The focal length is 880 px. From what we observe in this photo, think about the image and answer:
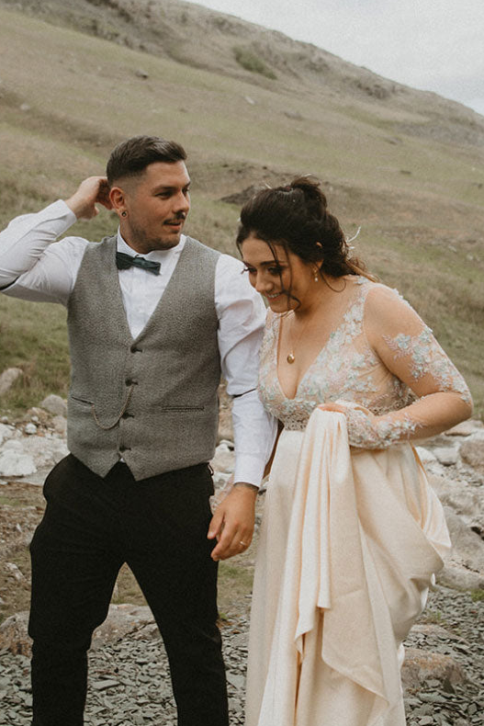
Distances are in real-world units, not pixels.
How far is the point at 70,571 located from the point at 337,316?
1618 mm

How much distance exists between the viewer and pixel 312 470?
3.27 meters

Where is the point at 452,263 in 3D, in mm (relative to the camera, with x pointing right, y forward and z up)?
(7565, 31747, 3587)

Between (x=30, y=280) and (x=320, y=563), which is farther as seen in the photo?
(x=30, y=280)

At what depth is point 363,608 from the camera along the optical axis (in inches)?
126

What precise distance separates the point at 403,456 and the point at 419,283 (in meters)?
23.6

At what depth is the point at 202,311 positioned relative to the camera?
12.2ft

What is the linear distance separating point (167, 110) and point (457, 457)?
40380mm

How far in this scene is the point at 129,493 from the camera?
3725 millimetres

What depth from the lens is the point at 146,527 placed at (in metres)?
3.69

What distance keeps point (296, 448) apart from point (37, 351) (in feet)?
42.1

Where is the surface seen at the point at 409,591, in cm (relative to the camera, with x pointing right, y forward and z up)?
(63, 334, -87)

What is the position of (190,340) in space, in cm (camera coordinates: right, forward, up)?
(-22, 373, 10)

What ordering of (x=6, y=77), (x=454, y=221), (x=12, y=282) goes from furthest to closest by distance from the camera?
(x=6, y=77), (x=454, y=221), (x=12, y=282)

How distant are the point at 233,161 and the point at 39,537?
36.0 metres

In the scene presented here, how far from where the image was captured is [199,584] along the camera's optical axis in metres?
3.74

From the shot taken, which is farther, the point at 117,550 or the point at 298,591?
the point at 117,550

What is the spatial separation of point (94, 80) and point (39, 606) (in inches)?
2212

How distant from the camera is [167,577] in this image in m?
3.73

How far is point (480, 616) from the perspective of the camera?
7.46m

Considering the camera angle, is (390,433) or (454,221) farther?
(454,221)

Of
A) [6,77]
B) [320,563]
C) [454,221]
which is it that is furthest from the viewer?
[6,77]

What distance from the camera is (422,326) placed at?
3.52m
